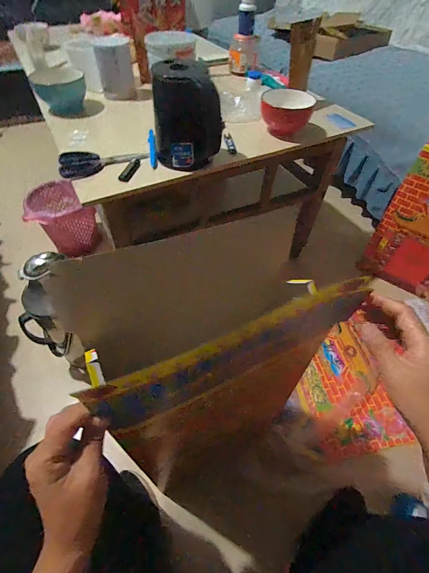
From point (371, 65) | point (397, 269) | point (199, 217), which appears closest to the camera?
point (199, 217)

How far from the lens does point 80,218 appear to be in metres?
1.121

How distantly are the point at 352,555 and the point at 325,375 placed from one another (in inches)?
17.11

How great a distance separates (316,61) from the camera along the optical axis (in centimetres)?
140.1

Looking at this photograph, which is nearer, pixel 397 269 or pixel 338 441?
pixel 338 441

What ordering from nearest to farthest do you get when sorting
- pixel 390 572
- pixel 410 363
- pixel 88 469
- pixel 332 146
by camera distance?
pixel 88 469, pixel 410 363, pixel 390 572, pixel 332 146

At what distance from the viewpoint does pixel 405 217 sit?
953mm

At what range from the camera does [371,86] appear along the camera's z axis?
49.35 inches

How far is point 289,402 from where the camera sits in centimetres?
83.3

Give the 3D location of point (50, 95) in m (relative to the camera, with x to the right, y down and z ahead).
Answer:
(-0.456, -0.530, 0.809)

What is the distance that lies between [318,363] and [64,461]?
0.814 m

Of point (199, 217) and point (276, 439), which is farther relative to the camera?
point (276, 439)

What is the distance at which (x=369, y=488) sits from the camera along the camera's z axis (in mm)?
750

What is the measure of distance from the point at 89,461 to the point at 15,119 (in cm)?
230.4

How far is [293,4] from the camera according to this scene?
1.936m

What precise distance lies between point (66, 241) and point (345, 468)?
118.2 centimetres

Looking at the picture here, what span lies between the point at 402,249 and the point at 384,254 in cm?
6.1

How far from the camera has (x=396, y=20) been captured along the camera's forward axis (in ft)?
5.213

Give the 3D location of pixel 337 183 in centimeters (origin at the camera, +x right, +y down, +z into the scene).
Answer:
(64.2, -53.6, 151.6)

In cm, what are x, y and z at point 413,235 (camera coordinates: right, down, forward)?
(67.2, -17.3, 98.5)

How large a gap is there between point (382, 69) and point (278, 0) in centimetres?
123.9

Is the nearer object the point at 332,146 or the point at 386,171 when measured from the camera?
the point at 332,146

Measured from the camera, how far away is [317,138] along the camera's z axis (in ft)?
2.479
